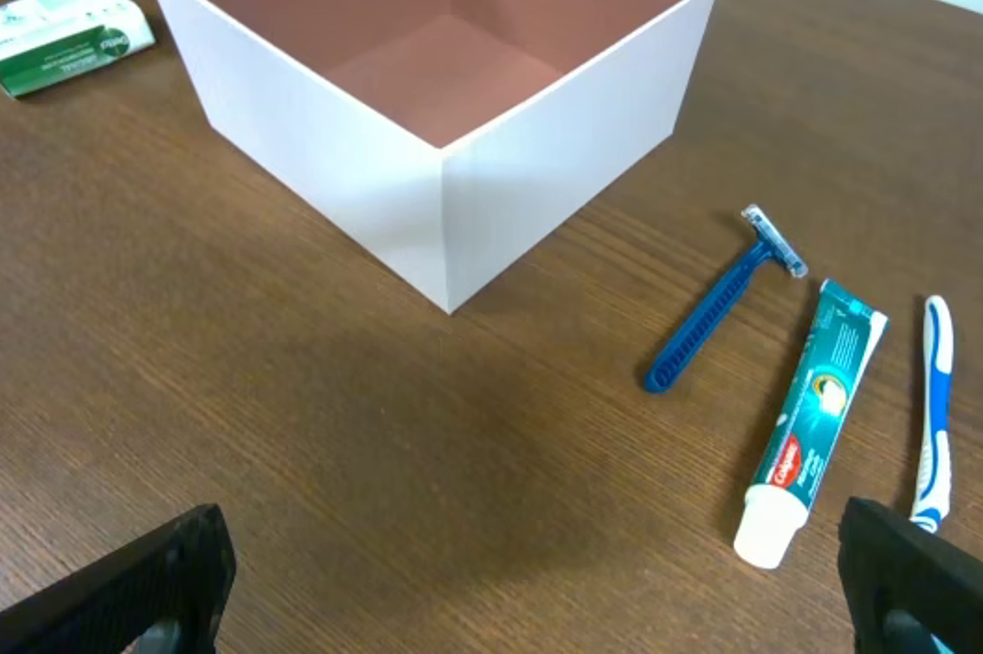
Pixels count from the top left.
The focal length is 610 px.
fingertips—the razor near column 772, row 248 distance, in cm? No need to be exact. 26 centimeters
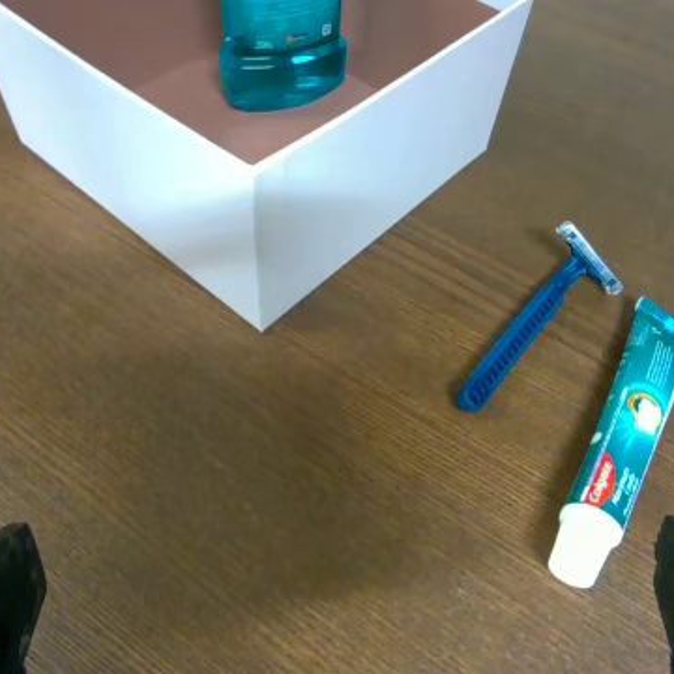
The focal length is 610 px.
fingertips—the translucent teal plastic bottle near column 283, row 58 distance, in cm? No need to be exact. 32 centimeters
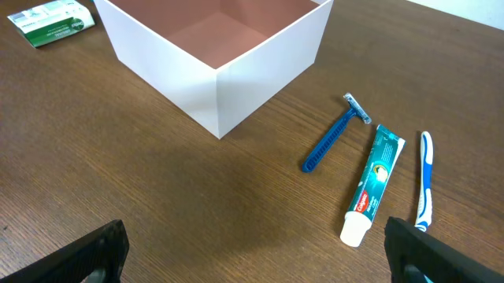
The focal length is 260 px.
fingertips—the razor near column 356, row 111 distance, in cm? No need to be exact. 26 centimeters
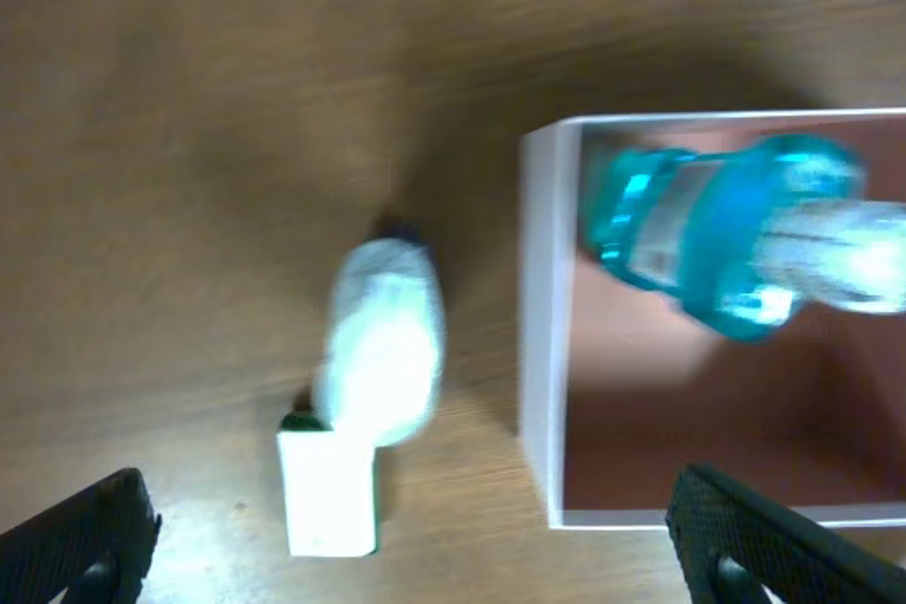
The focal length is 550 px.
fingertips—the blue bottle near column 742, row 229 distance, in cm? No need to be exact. 16 centimeters
